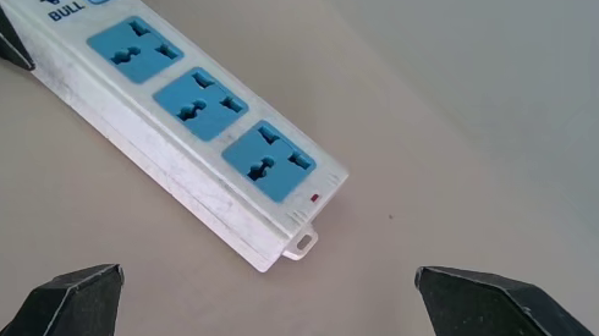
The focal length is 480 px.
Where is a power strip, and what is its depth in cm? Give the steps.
Location: (185, 120)
Edge pixels: (127, 156), (211, 59)
Apparent size = √((211 - 127)² + (156 - 59)²) = 128 px
Real size ≈ 6.2 cm
Distance = focal length · real size / apparent size = 480 · 6.2 / 128 = 23.2 cm
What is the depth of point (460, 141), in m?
0.333
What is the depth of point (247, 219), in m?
0.208
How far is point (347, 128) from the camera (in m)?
0.300
